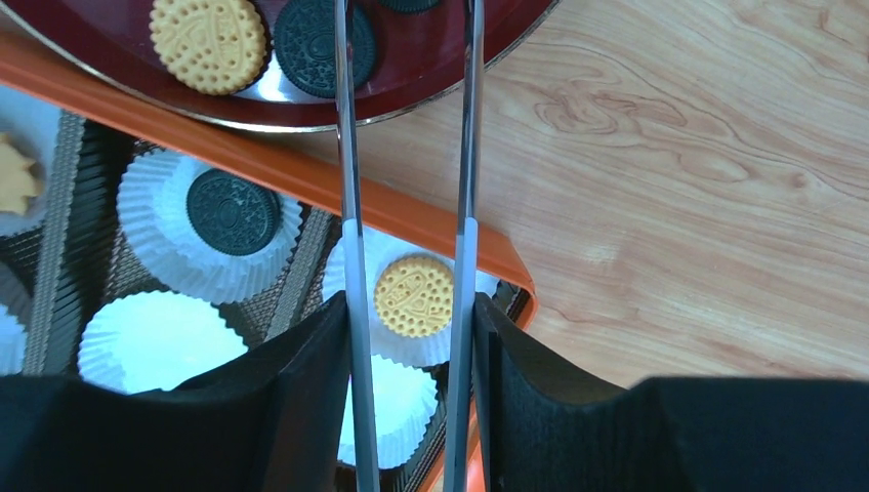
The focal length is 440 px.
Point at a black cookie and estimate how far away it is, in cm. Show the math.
Pixel: (234, 209)
Edges: (186, 196), (274, 233)
Span in pixels = sqrt((274 - 186)^2 + (233 - 196)^2) = 95 px
Physical span: about 4.7 cm
Depth = focal length * physical span / span in pixels = 440 * 4.7 / 95 = 21.8 cm
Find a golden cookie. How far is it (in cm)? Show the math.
Pixel: (206, 31)
Edges: (154, 47), (265, 47)
Span in pixels = 265 - 154 = 111 px
Physical span: about 4.9 cm
Depth = focal length * physical span / span in pixels = 440 * 4.9 / 111 = 19.4 cm
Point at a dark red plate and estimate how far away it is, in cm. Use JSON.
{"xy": [94, 31], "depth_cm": 19.7}
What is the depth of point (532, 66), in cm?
21.9
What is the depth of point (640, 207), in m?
0.250
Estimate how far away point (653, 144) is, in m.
0.236
